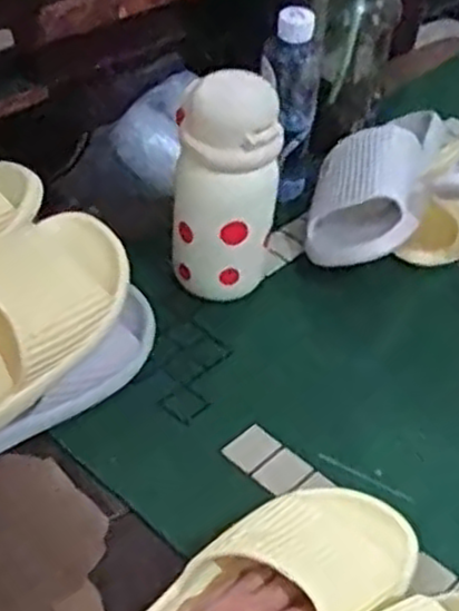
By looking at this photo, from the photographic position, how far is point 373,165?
748mm

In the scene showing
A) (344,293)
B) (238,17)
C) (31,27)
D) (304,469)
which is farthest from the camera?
(238,17)

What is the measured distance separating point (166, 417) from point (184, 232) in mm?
160

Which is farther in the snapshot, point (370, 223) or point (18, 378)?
point (370, 223)

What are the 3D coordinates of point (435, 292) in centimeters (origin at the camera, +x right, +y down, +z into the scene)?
(18.5, -1.0, 75.3)

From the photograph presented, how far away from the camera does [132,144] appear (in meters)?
0.82

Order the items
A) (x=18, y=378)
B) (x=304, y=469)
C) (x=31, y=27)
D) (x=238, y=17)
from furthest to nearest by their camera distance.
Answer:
1. (x=238, y=17)
2. (x=31, y=27)
3. (x=304, y=469)
4. (x=18, y=378)

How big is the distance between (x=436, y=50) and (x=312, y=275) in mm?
549

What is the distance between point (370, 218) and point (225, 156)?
0.581 ft

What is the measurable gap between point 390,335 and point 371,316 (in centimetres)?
2.8

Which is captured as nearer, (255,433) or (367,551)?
(367,551)

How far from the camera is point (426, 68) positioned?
1.11 meters

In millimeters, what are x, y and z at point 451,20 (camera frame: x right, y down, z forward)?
(374, -479, 1453)

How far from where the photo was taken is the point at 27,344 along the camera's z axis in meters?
0.54

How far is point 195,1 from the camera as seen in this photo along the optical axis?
30.43 inches

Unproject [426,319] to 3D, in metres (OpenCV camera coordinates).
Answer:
(0.169, 0.014, 0.713)

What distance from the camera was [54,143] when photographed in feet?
2.60

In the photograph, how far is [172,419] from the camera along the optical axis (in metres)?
0.62

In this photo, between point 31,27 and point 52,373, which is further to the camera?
point 31,27

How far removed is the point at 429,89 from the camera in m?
1.07

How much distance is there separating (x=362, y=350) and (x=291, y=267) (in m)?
0.13

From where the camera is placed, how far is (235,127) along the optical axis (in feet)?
2.04

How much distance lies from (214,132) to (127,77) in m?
0.19
